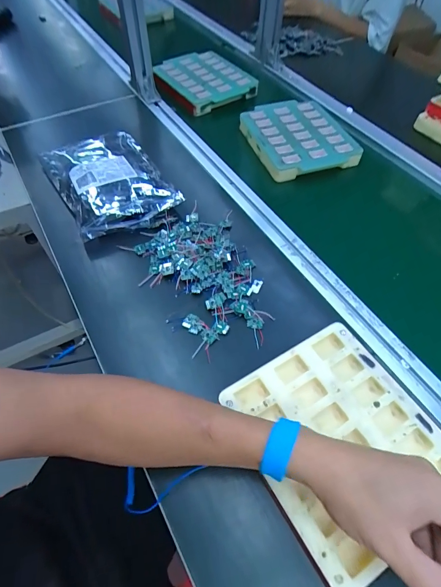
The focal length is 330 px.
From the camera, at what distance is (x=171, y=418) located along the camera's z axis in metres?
0.286

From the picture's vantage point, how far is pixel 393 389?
36.7cm

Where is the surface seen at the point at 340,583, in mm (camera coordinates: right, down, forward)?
(99, 240, 276)

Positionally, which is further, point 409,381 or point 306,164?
point 306,164

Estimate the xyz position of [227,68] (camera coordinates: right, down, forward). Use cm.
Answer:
(1.6, -52.7, 78.1)

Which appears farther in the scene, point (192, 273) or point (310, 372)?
point (192, 273)

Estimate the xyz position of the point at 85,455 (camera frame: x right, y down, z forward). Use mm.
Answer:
(-120, 144, 297)

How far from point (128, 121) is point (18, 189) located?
0.304 m

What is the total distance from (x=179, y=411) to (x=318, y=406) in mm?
157

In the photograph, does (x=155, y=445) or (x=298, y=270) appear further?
(x=298, y=270)

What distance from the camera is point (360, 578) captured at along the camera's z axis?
0.915 feet

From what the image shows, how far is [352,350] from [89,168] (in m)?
0.488

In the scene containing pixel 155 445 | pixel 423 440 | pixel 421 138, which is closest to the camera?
pixel 155 445

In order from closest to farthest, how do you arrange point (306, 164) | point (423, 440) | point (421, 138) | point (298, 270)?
point (423, 440) → point (298, 270) → point (306, 164) → point (421, 138)

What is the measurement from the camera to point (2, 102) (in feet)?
2.599

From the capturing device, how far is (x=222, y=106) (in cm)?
77.2

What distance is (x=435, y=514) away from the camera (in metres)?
0.225

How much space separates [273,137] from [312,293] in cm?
36.9

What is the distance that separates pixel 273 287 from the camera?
1.557 ft

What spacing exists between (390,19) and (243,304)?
3.820 ft

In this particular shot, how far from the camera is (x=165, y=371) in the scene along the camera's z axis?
1.322 ft

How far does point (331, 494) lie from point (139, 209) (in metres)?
0.437

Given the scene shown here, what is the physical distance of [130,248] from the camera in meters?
0.504
